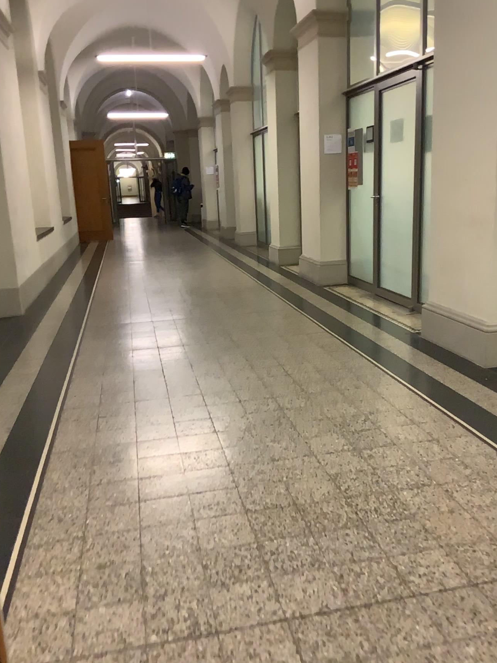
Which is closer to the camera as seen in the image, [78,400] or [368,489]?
[368,489]

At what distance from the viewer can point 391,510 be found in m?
2.32

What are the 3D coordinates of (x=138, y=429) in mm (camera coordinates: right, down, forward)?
(-575, 510, 3213)

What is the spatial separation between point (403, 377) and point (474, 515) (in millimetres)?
1637

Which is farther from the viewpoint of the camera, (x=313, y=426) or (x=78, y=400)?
(x=78, y=400)

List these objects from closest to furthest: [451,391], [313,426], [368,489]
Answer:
[368,489], [313,426], [451,391]

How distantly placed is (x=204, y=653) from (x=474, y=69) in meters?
3.62

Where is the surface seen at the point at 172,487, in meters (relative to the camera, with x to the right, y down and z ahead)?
(-0.32, 0.65, 2.58)

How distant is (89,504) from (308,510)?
871 millimetres

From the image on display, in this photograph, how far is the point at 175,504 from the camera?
2.44 meters

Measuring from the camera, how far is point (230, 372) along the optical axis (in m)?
4.12

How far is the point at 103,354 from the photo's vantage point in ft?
15.0

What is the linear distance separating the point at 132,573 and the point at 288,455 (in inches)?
40.0

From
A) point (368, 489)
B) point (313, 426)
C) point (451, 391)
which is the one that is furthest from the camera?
point (451, 391)

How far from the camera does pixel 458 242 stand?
420 cm

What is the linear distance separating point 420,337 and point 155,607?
3.36m

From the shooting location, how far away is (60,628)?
1796 millimetres

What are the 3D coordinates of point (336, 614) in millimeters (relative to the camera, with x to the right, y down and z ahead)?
(257, 819, 1792)

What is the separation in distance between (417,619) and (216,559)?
68 cm

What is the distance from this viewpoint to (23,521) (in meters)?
2.36

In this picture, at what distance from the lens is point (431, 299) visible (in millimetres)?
4727

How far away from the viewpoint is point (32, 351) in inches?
190
